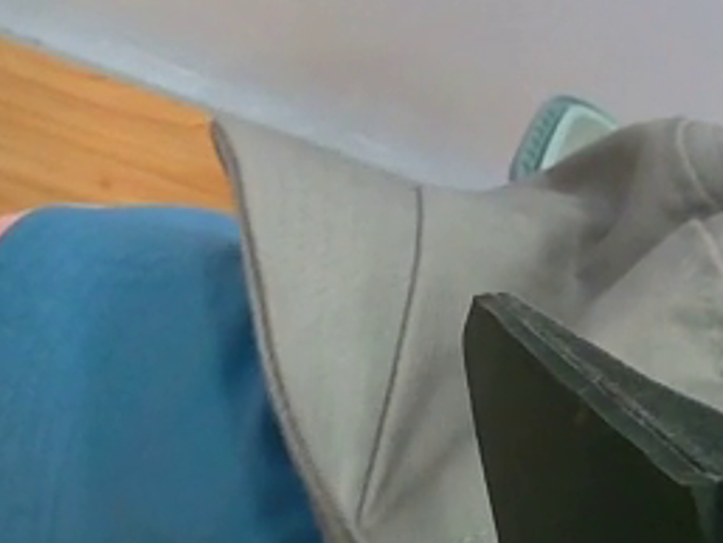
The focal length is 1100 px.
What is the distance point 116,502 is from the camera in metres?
0.244

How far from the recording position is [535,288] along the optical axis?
0.242 meters

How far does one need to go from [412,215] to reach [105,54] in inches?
20.26

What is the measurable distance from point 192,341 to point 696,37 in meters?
0.682

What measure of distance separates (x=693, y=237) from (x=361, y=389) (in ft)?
0.230

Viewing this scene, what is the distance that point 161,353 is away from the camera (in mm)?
265

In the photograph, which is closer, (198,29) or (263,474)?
(263,474)

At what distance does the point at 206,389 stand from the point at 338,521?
0.207ft

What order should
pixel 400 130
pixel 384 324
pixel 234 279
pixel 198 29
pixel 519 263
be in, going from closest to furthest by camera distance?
1. pixel 384 324
2. pixel 519 263
3. pixel 234 279
4. pixel 198 29
5. pixel 400 130

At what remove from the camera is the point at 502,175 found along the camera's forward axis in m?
0.923

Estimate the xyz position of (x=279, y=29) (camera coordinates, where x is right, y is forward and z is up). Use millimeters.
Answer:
(-56, 740, 165)

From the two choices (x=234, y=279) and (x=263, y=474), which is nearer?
(x=263, y=474)

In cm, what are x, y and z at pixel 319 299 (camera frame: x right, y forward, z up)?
(-0.8, 20.6, -0.5)

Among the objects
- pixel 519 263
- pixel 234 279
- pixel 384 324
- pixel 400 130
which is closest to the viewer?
pixel 384 324

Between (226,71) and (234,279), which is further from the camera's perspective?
(226,71)

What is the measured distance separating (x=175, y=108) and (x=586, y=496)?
643mm

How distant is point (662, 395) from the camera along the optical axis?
4.40 inches

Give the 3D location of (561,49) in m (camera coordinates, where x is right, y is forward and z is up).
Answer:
(0.144, 0.825, 0.164)

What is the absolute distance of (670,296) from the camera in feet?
0.693

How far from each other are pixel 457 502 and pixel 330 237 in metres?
0.054

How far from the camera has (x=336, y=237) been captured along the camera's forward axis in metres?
0.215

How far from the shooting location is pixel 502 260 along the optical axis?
0.243 metres

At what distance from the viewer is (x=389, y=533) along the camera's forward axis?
20.3cm
